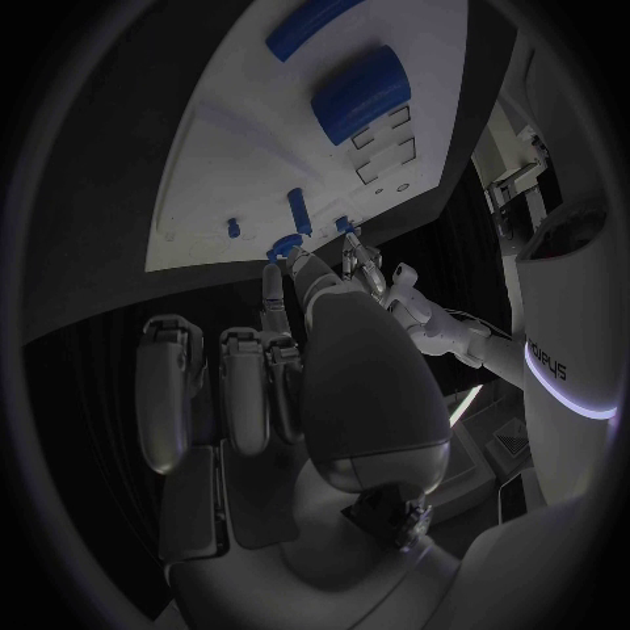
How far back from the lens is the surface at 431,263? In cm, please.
100.0 centimetres
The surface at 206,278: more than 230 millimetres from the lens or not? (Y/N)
Y
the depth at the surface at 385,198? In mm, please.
277 millimetres
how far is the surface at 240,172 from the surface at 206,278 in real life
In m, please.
0.285 metres
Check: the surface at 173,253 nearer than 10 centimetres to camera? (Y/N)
N
